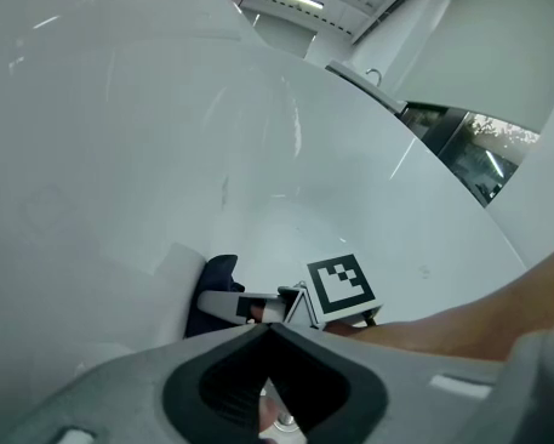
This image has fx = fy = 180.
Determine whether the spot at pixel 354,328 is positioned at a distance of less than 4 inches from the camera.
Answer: no
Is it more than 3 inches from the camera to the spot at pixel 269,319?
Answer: yes
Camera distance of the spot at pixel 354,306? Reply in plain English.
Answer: The distance from the camera to the spot at pixel 354,306 is 5.5 inches.
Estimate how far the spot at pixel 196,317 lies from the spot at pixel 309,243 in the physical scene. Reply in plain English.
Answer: The 3D distance between the spot at pixel 309,243 and the spot at pixel 196,317 comes to 20.0 inches.
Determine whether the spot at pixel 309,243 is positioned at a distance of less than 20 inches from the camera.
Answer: no
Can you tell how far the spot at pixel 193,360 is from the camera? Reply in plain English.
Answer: The distance from the camera to the spot at pixel 193,360 comes out to 2.3 inches.
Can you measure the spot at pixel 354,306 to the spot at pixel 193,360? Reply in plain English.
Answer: The straight-line distance between the spot at pixel 354,306 and the spot at pixel 193,360 is 5.2 inches.
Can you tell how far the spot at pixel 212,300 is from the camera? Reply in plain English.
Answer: In this image, the depth of the spot at pixel 212,300 is roughly 7.3 inches.
